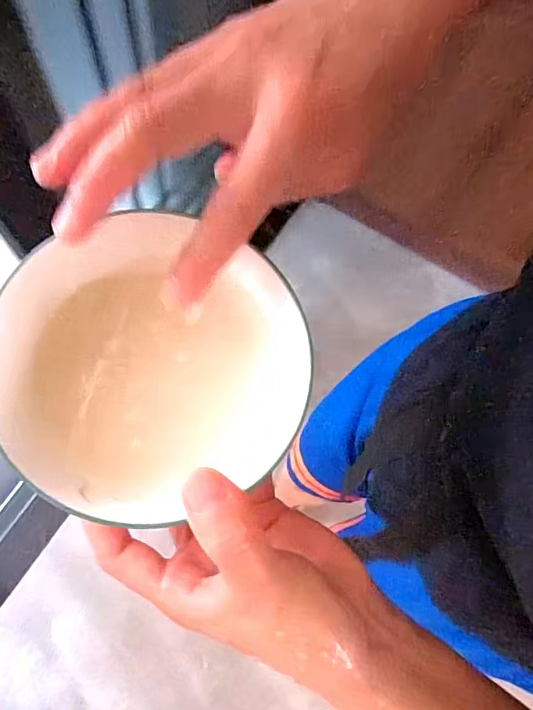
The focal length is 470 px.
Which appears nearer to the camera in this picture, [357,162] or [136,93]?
[136,93]

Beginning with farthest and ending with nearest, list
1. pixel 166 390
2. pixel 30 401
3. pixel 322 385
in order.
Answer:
1. pixel 322 385
2. pixel 166 390
3. pixel 30 401

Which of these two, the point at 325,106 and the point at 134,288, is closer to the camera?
the point at 325,106

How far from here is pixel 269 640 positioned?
170 mm

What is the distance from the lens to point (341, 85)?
0.556 ft

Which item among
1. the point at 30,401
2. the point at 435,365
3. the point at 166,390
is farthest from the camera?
the point at 435,365

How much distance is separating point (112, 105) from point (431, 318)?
1.345 feet

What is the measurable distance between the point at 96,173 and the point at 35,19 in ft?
1.96

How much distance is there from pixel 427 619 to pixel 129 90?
480mm

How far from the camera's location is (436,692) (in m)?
0.20

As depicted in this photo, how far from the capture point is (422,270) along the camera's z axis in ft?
4.59

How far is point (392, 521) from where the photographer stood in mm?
368

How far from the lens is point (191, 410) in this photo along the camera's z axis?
0.22 meters

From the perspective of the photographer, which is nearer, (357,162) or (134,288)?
(357,162)

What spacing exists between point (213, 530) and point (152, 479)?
0.05 metres

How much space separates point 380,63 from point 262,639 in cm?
21.3

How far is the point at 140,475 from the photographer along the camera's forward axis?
0.20 m

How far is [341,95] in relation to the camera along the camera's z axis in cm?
17.0

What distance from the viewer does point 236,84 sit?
0.546 feet

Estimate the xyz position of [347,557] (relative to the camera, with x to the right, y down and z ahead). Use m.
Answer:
(0.036, 0.094, 0.213)

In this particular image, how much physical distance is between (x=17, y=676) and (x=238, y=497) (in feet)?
4.00

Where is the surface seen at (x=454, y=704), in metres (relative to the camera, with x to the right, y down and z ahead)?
(0.079, 0.149, 0.195)

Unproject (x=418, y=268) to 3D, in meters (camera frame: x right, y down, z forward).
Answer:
(0.414, -0.231, 1.400)
